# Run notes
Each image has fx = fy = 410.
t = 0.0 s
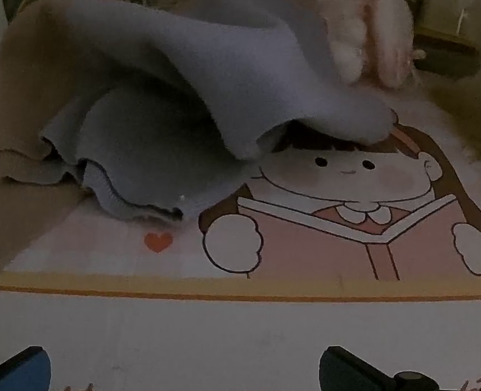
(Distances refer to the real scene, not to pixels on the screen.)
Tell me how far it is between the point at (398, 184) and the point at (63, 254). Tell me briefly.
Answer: ~9.0 in
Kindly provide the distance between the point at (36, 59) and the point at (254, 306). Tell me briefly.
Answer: Roughly 10.6 in in a straight line.
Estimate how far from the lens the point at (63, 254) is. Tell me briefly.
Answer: Approximately 8.9 in.
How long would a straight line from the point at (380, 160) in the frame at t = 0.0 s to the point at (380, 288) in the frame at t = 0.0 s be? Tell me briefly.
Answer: Somewhere around 4.8 in.
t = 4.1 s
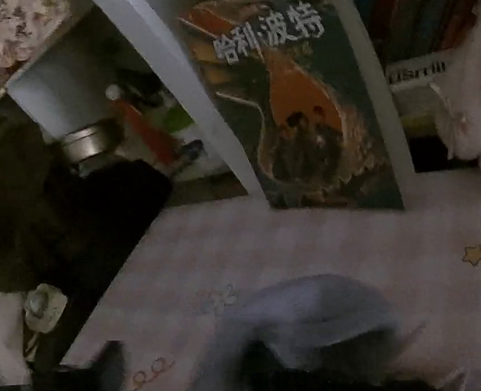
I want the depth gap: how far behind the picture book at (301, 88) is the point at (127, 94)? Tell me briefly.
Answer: Just about 7.6 in.
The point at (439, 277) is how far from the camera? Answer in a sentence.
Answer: That's 11.6 in.
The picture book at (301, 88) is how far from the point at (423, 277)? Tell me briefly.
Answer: Looks like 7.2 in.
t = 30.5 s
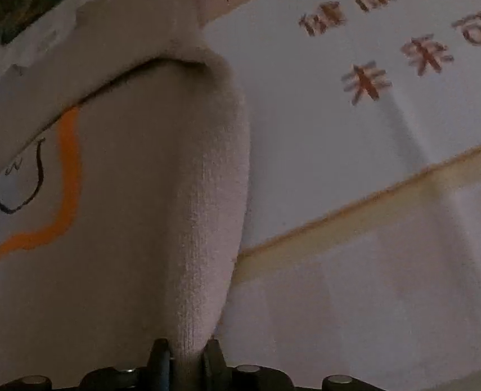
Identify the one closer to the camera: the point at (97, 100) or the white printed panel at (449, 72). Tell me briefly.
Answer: Closer: the white printed panel at (449, 72)
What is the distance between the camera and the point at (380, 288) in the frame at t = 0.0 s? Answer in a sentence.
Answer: It's about 8.7 in away.
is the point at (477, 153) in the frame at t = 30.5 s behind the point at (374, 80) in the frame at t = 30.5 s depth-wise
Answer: No.
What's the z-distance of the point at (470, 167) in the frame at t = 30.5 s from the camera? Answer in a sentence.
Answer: It's about 6.2 in away.
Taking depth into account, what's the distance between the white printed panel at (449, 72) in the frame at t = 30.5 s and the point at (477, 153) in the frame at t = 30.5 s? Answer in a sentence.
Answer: The distance is about 1.9 in.
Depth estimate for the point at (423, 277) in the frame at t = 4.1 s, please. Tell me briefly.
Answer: Close to 11.9 in.
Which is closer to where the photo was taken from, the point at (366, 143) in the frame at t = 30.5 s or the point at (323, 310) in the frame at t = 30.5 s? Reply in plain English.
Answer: Looks like the point at (323, 310) in the frame at t = 30.5 s.
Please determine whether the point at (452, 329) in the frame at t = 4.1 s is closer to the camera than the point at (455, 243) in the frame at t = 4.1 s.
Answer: Yes.
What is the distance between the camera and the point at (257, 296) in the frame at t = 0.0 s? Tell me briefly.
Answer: 8.4 in from the camera.
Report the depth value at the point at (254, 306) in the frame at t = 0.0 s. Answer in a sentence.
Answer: I'd say 8.2 in.
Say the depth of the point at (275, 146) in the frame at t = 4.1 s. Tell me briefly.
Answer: Roughly 16.4 in from the viewpoint.
